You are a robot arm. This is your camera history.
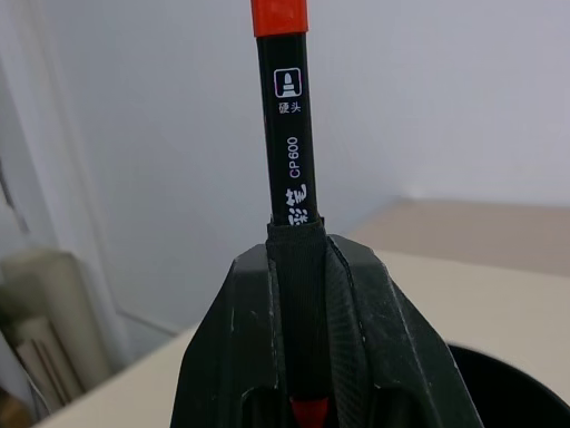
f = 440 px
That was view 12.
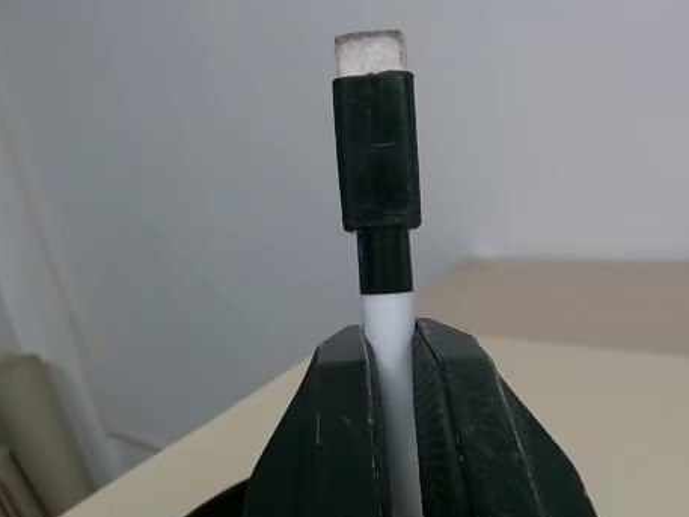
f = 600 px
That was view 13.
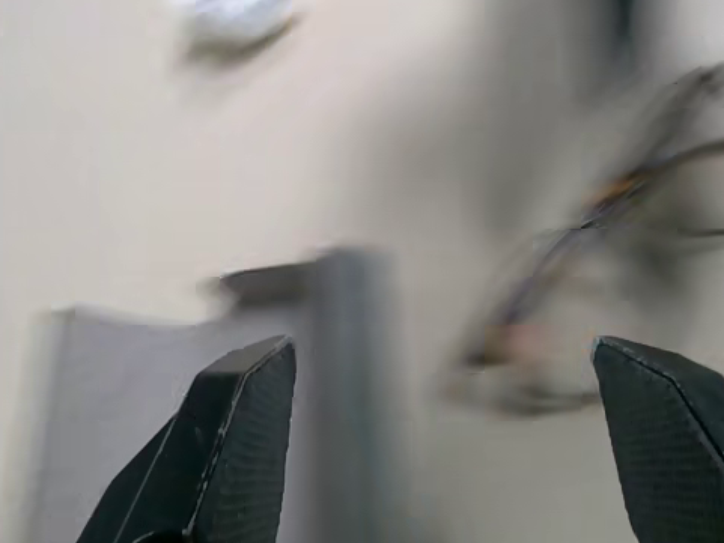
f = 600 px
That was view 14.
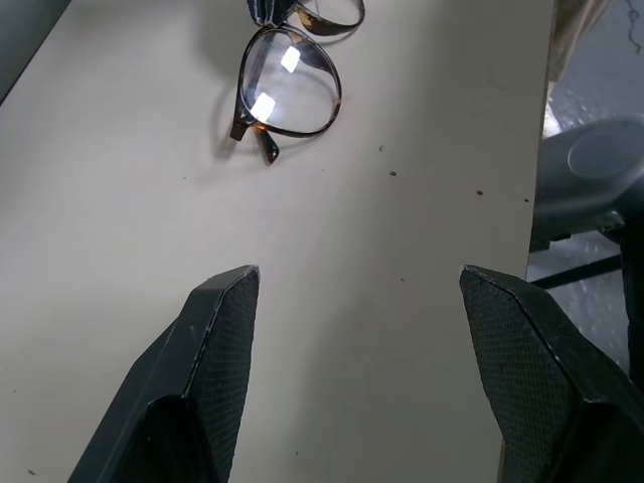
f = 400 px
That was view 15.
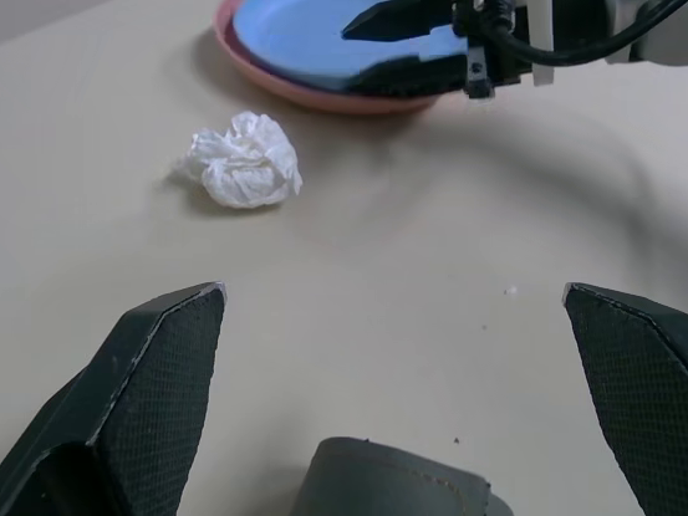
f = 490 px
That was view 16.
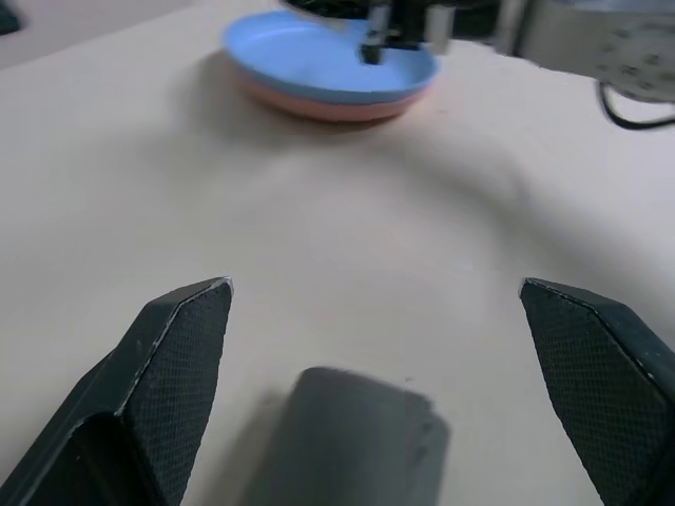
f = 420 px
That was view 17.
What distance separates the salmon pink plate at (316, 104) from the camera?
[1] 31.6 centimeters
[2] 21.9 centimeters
1
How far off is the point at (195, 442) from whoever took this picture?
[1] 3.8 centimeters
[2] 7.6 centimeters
2
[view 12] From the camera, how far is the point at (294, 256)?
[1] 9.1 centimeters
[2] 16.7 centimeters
1
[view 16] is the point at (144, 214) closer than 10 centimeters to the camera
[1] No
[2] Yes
1
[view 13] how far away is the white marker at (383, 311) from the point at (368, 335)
0.5 centimeters.
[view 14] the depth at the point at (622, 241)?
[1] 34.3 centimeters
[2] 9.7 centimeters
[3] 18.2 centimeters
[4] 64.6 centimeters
3
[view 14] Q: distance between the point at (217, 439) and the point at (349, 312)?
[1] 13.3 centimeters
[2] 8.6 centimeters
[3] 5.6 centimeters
1
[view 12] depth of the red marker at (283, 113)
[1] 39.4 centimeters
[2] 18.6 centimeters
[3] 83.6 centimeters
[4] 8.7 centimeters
4
